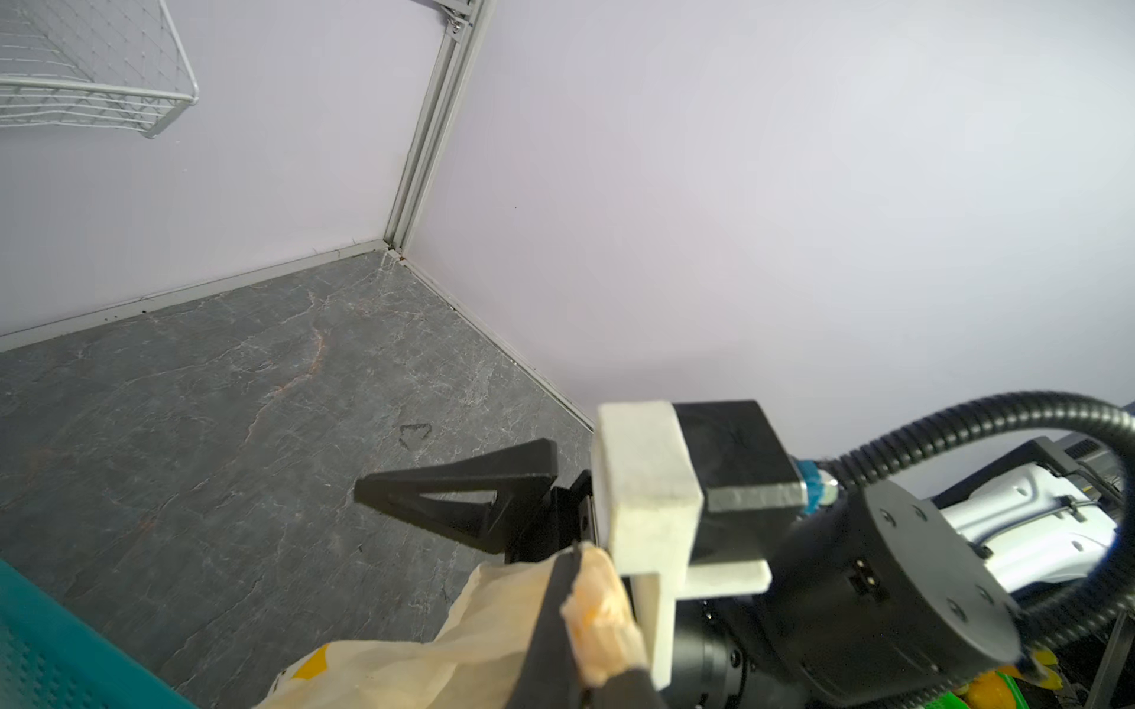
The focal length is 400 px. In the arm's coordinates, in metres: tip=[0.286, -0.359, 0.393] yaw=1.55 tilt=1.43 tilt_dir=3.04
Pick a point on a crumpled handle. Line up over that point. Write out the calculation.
Crumpled handle: pixel (605, 613)
Spot straight below the gripper: (571, 579)
Gap right in the image ≈ -0.004 m
Gap up in the image ≈ -0.014 m
Image right, in the arm's axes = (cos(yaw), sin(yaw)) = (cos(1.55), sin(1.55)) = (0.021, 1.000)
Image up, in the arm's axes = (-sin(yaw), cos(yaw)) = (-1.000, 0.021)
Move = gap right * image right + gap up * image up = -0.004 * (0.021, 1.000) + (-0.014) * (-1.000, 0.021) = (0.014, -0.004) m
New position = tip + move = (0.286, -0.359) + (0.014, -0.004) = (0.300, -0.363) m
Distance to move = sqrt(0.014^2 + (-0.004)^2) = 0.015 m
Lined up already (within 0.02 m)? 0.015 < 0.02, so yes
